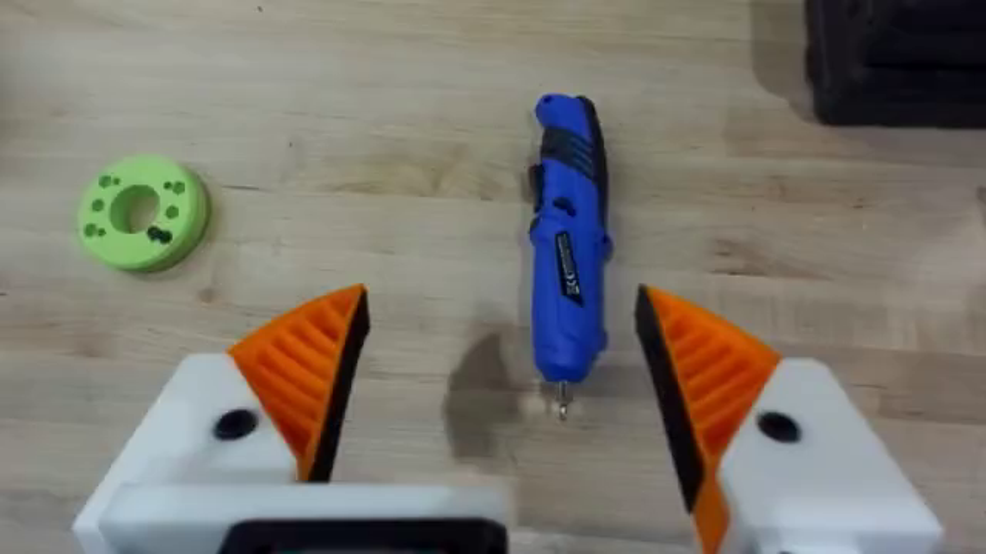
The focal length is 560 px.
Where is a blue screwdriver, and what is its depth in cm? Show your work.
Location: (570, 177)
Endpoints: (568, 95), (573, 383)
Size in pixels = √((573 − 568)² + (383 − 95)²) = 288 px
Actual size ≈ 20.2 cm
Distance from the camera = focal length × actual size ÷ size in pixels = 560 × 20.2 ÷ 288 = 39.3 cm
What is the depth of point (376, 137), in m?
0.442
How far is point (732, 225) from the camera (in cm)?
41.5
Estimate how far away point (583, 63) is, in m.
0.451
